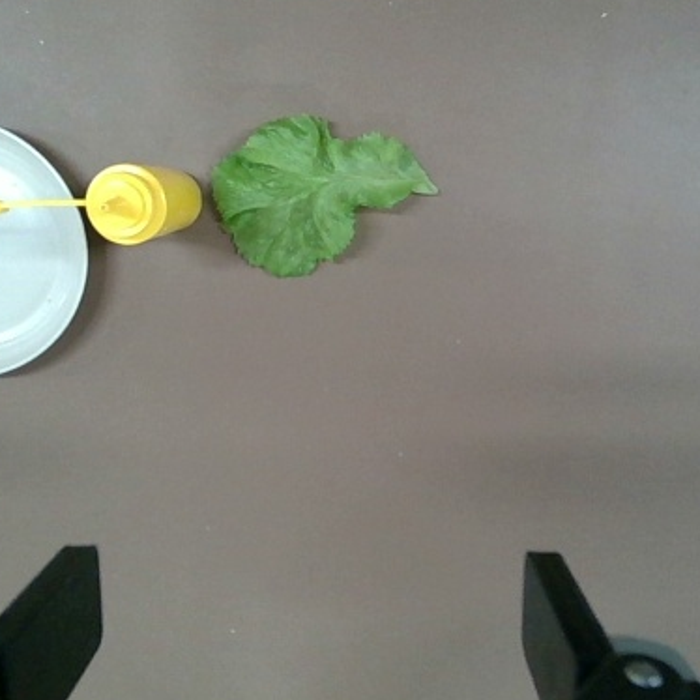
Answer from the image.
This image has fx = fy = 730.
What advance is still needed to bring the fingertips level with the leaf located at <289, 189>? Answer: The leaf located at <289, 189> is 15.9 inches ahead.
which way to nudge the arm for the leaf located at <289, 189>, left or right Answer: It's left for the leaf located at <289, 189>.
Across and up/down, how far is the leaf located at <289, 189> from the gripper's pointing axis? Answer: Shift 1.7 inches to the left and 4.0 inches up.
